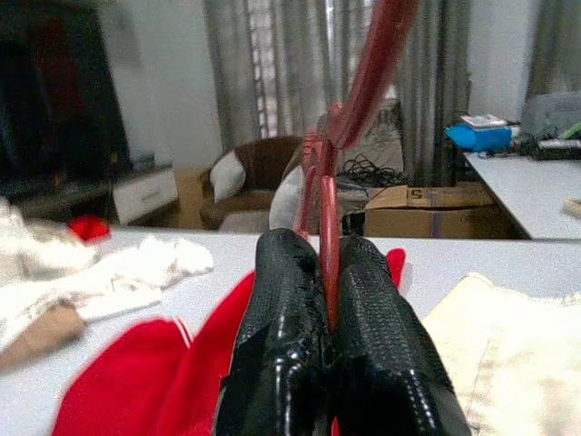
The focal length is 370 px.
Checking: how far is the point at (41, 264) from my camera right now, in inches? Digits only. Answer: 24.9
Checking: how far is the point at (545, 239) from my camera right now, in inches? Digits only. Answer: 23.4
I'd like the distance from the camera to the point at (458, 277). Give it in inches. Digits only. Answer: 19.8
Please tell me whether the point at (363, 82) or the point at (167, 326) is farther from the camera. Answer: point at (167, 326)
Which is closest to the camera between the point at (101, 256) and the point at (407, 266)? Answer: point at (407, 266)
Say how far the point at (101, 256) is from the point at (363, 82). Give it in inches. Digits only. Answer: 30.1
